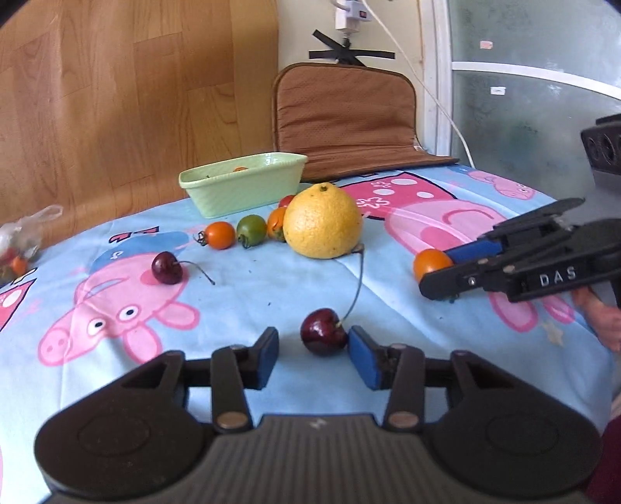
So how far away from us is the spot at (x=346, y=147) in this picture in inches? Round it.
24 in
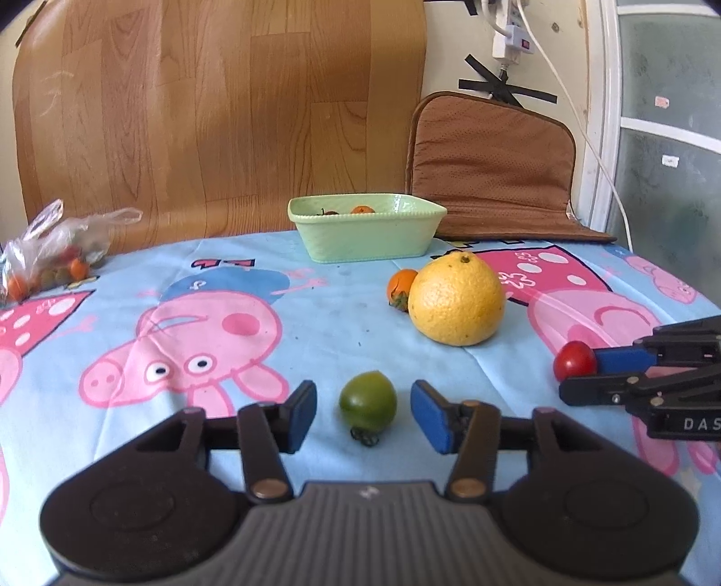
So how far away from us is the spot at (x=87, y=232) in this picture in inches? Round it.
14 in
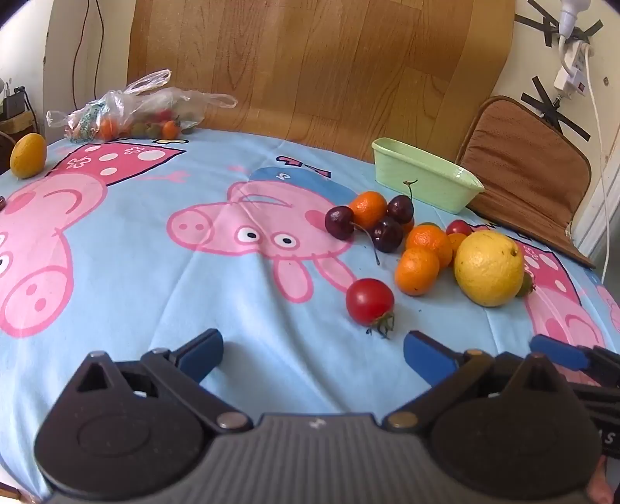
So how far away from us is the spot at (x=203, y=232) in this picture in inches? Round it.
9 in
